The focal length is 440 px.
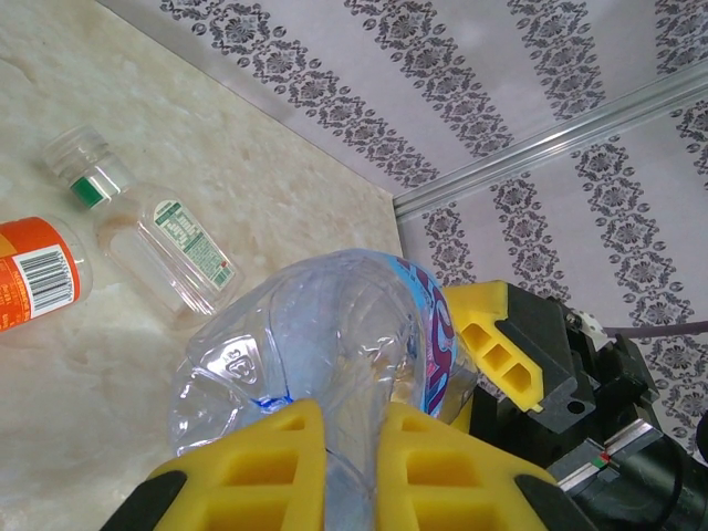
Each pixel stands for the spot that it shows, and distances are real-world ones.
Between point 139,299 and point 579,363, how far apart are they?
1.000ft

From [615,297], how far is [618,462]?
527 mm

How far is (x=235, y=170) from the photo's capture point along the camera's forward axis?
0.48 m

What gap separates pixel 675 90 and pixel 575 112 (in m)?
0.12

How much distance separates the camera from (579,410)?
17.2cm

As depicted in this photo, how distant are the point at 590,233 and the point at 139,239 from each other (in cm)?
61.8

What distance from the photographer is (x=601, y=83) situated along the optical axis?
1.982ft

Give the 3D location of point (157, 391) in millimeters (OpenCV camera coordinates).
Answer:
(-144, 93, 330)

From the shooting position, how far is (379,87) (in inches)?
21.97

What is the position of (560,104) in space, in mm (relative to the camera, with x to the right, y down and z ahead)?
(314, -242, 635)

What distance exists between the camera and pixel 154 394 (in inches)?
12.86

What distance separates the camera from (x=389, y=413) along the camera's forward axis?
0.280 feet

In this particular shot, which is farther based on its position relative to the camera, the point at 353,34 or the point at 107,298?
the point at 353,34

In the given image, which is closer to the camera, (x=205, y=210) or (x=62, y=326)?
(x=62, y=326)

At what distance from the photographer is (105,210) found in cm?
30.7

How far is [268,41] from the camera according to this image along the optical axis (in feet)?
1.54
